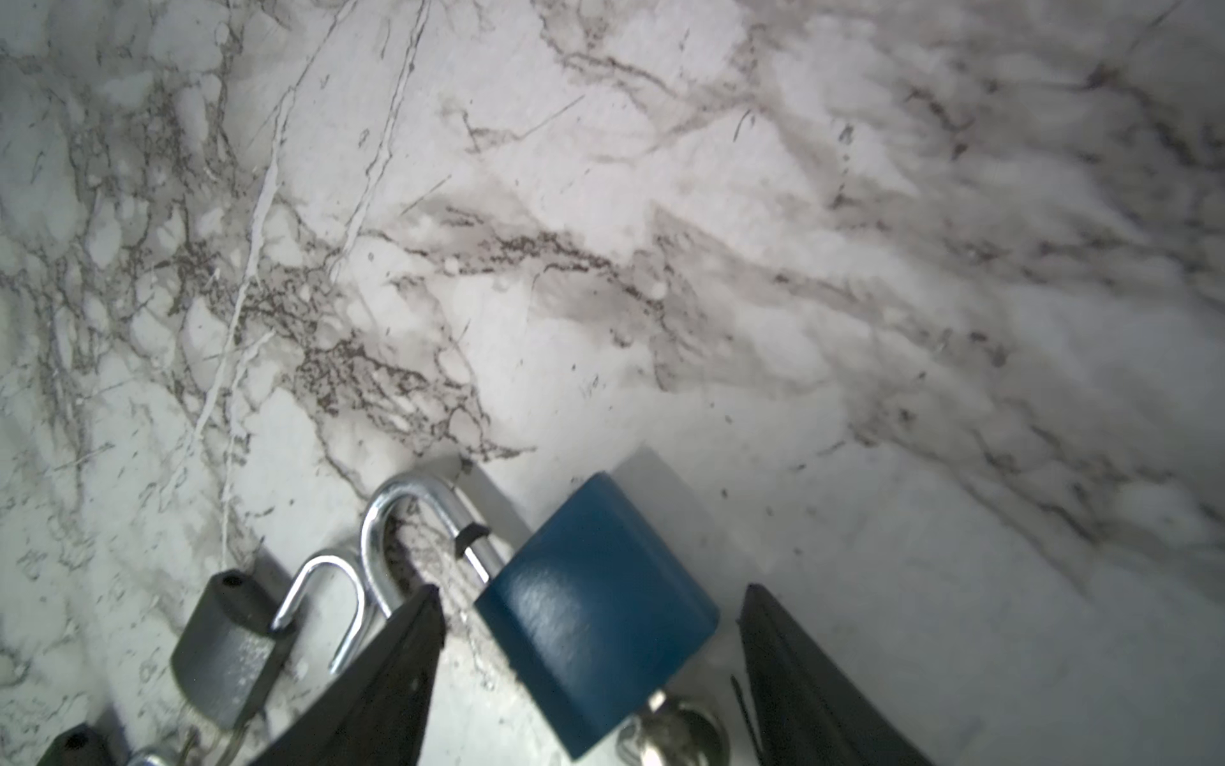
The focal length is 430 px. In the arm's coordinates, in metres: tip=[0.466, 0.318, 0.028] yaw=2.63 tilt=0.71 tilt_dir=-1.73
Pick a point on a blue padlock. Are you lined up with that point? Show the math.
Blue padlock: pixel (597, 613)
Going straight down, the gripper lands at: (589, 612)
Gap right in the picture ≈ 0.002 m
Gap up in the picture ≈ 0.000 m
Picture right, in the arm's axes = (cos(yaw), sin(yaw)) = (cos(2.63), sin(2.63)) = (-0.872, 0.490)
Picture up, in the arm's axes = (-sin(yaw), cos(yaw)) = (-0.490, -0.872)
Move = gap right × picture right + gap up × picture up = 0.002 × (-0.872, 0.490) + 0.000 × (-0.490, -0.872) = (-0.002, 0.001) m
Target = tip + move = (0.466, 0.318) + (-0.002, 0.001) = (0.464, 0.319) m
Distance to move = √((-0.002)² + 0.001²) = 0.002 m
Lined up (within 0.02 m)? 0.002 < 0.02, so yes
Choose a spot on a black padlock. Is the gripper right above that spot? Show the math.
Black padlock: pixel (231, 652)
Going straight down, the gripper lands at: (589, 612)
Gap right in the picture ≈ -0.111 m
Gap up in the picture ≈ -0.021 m
Picture right, in the arm's axes = (cos(yaw), sin(yaw)) = (cos(2.63), sin(2.63)) = (-0.872, 0.490)
Picture up, in the arm's axes = (-sin(yaw), cos(yaw)) = (-0.490, -0.872)
Move = gap right × picture right + gap up × picture up = -0.111 × (-0.872, 0.490) + (-0.021) × (-0.490, -0.872) = (0.107, -0.036) m
Target = tip + move = (0.466, 0.318) + (0.107, -0.036) = (0.573, 0.282) m
Distance to move = √(0.107² + (-0.036)²) = 0.113 m
Lined up (within 0.02 m)? 0.113 ≥ 0.02, so no
